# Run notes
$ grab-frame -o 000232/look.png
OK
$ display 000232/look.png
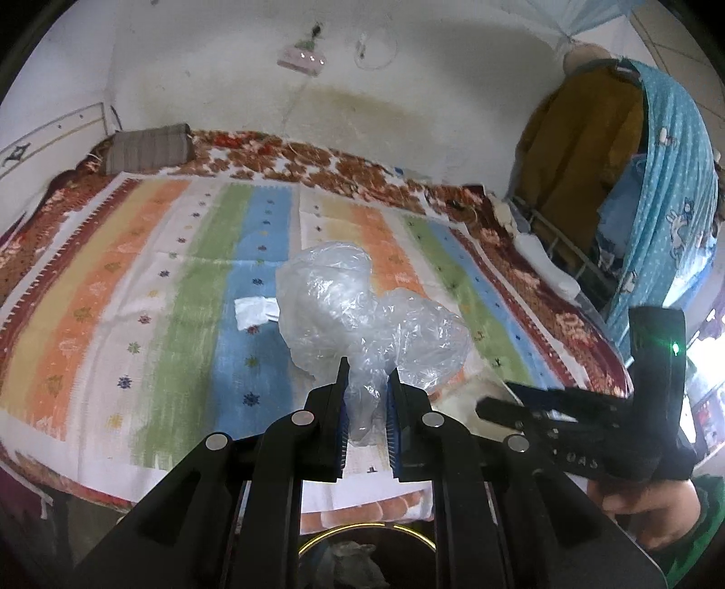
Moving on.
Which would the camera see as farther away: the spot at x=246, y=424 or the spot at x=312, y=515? the spot at x=246, y=424
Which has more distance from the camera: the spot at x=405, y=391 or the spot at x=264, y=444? the spot at x=405, y=391
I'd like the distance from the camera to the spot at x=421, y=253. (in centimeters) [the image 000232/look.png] ~80.6 cm
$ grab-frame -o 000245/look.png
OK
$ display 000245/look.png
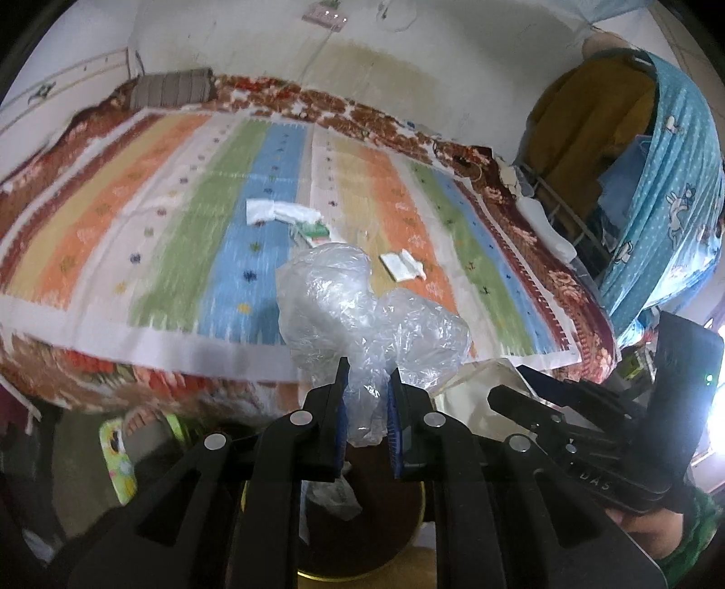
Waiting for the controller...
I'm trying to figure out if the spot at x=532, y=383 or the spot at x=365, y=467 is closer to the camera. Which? the spot at x=532, y=383
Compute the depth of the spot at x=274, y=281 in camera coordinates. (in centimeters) ~38.8 cm
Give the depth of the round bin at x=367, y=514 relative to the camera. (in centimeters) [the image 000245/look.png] ~39.0 cm
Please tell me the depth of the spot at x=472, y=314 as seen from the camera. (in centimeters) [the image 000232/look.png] ~65.2 cm
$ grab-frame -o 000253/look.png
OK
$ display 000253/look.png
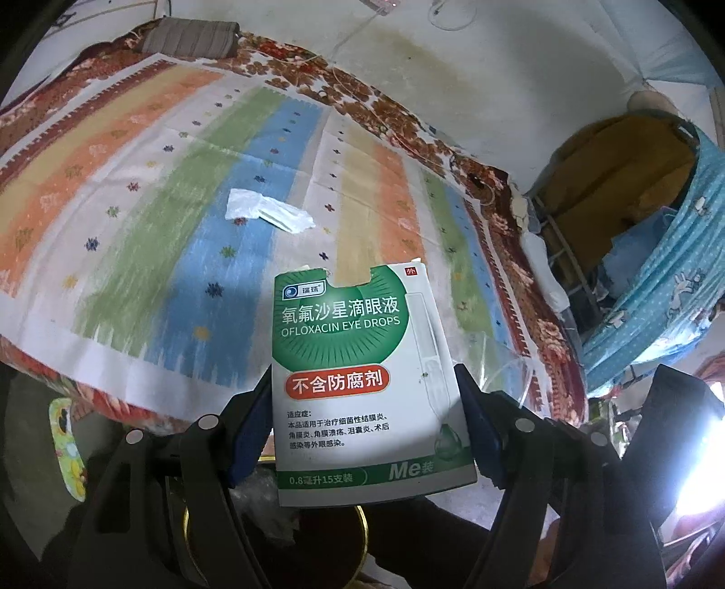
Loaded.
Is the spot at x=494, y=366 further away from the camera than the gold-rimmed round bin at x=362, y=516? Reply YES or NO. YES
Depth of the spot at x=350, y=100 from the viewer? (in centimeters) ~83.6 cm
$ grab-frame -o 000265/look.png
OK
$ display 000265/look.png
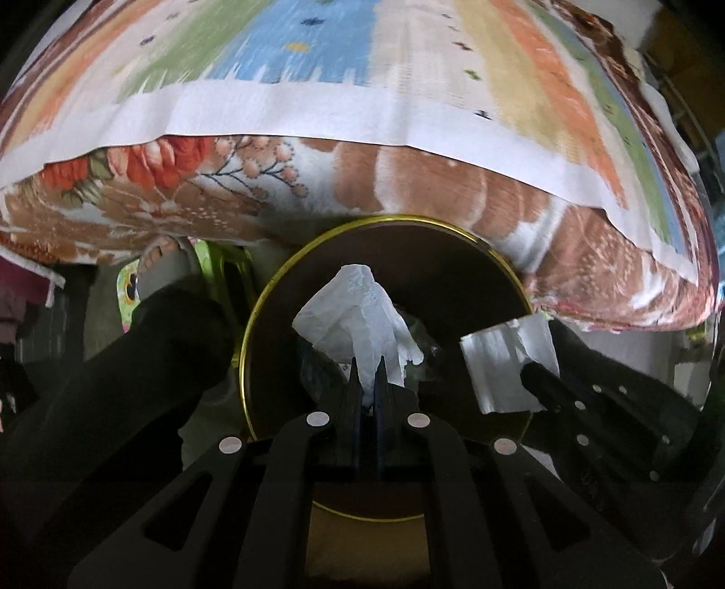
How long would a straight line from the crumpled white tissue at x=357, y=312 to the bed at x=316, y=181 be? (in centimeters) ~10.1 cm
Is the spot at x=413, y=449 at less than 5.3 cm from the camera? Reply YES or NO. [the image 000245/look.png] NO
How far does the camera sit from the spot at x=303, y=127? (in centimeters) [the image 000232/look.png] ~100.5 cm
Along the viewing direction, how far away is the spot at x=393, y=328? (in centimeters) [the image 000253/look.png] ~11.0 cm
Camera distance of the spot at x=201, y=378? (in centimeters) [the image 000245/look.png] ~27.4 cm
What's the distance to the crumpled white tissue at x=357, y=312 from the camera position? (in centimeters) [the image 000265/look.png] ~12.0 cm
